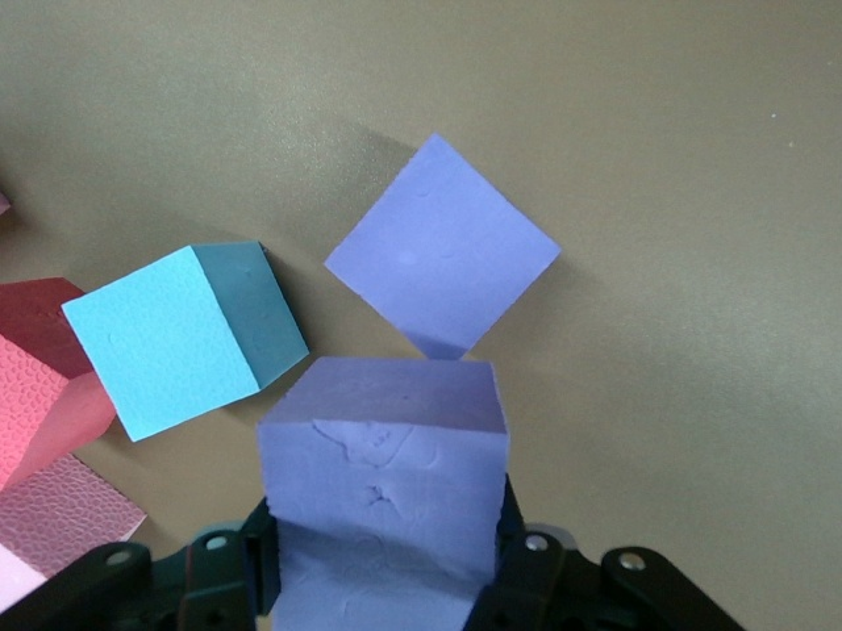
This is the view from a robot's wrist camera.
### Suppose the red block at pixel (57, 408) stays put and the purple block at pixel (442, 255) gets nudged away from it. Seen from the camera, does the purple block at pixel (442, 255) slide right or left?
Right

### If the pink cube at pixel (62, 512) and the purple block at pixel (442, 255) swapped places, which way would the purple block at pixel (442, 255) have to move across the image, right or left?
Left

### If the photo is rotated 90 degrees clockwise, which ends up farther right: the pink cube at pixel (62, 512) or the purple block at pixel (442, 255)?
The purple block

### Project the centers of the pink cube at pixel (62, 512) and the blue block at pixel (191, 334) onto the image's horizontal axis. Which end of the resulting interval, left or right, comes from the blue block at pixel (191, 334)?
Right

### Suppose a robot labels objects in order along a horizontal pass, and the red block at pixel (57, 408) gets a later label than the blue block at pixel (191, 334). Did it start at the left or right?
Right

